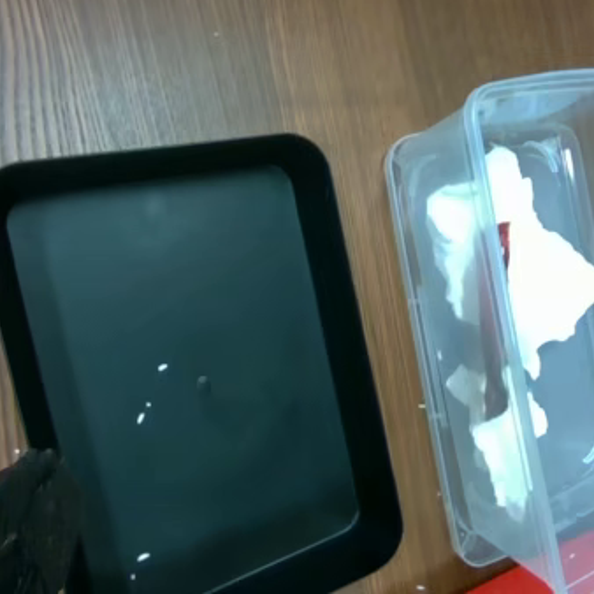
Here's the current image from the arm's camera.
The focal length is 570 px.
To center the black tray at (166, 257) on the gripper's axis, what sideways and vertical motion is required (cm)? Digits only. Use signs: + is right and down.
[-11.1, 6.6]
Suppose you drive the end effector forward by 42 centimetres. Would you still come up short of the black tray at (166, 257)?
no
